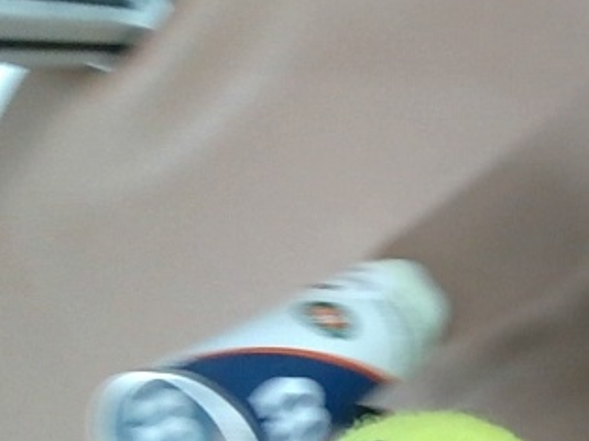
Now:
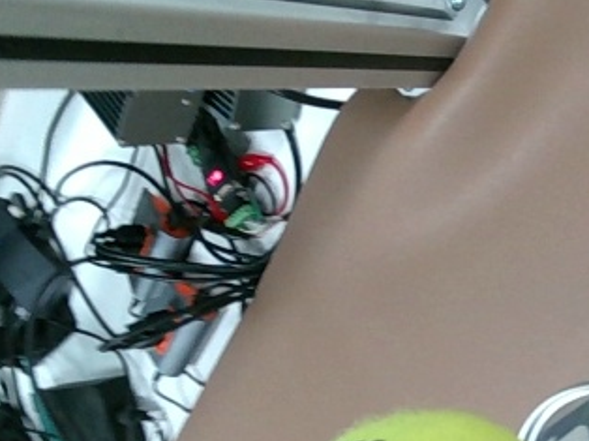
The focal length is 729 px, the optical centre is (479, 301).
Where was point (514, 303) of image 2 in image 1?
[189, 265]
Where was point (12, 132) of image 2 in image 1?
out of view
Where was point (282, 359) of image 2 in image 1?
out of view
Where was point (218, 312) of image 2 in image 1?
out of view
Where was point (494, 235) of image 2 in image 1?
[172, 205]
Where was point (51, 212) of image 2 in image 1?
out of view
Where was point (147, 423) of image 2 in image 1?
out of view
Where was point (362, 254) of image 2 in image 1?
[50, 203]
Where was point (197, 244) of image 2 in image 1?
out of view
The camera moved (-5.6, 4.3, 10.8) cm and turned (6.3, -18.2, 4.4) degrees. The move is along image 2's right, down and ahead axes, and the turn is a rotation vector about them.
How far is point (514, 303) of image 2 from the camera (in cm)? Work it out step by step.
Same point in image 1: (189, 265)
Lens distortion: small
Corrected for the turn = (189, 265) rotated by (-6.3, 18.2, -4.4) degrees = (435, 358)
Disparity in x = 435 - 514 = -79 px
Pixels from centre = 435 - 479 = -44 px
Depth = (focal length * move right - pixels from centre * move ahead) / disparity = (729 * (-5.6) - (-44) * 10.8) / (-79) = (-4082.4 - (-475.2)) / (-79) = -3607.2 / (-79) = 45.7 cm
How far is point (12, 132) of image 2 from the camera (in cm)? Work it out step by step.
Same point in image 1: out of view, so can't triangulate
Depth by eye: about 81.7 cm
